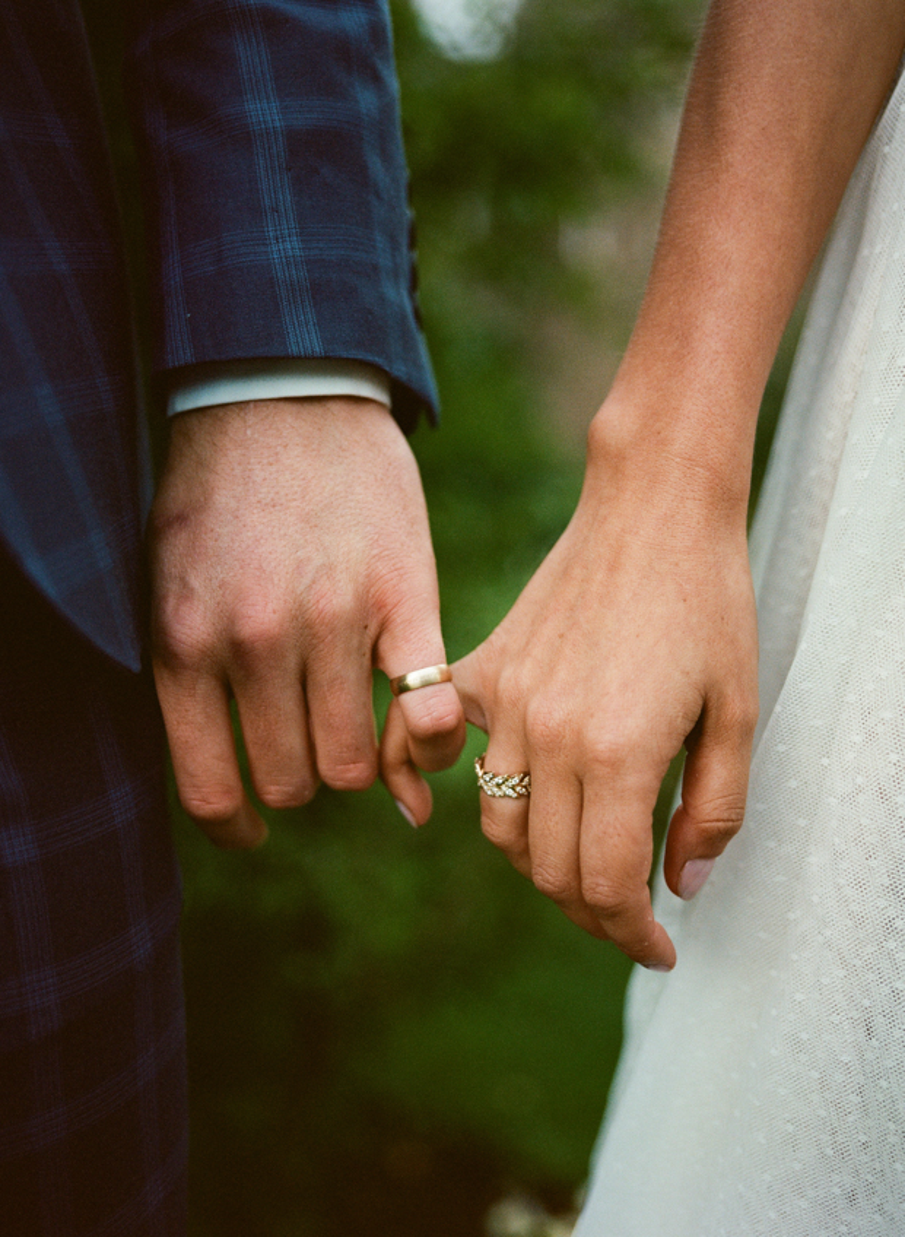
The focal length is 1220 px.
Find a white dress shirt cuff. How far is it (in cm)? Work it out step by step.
Position in the image: (280, 381)
Opposite edges: (172, 390), (386, 376)
Span in the image = √((386 − 172)² + (390 − 376)²) = 214 px
Real span ≈ 7.3 cm
Distance = focal length × real span ÷ span in the image = 1220 × 7.3 ÷ 214 = 41.6 cm
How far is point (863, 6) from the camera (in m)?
0.383
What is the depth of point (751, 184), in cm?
39.3
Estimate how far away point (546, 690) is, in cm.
39.1
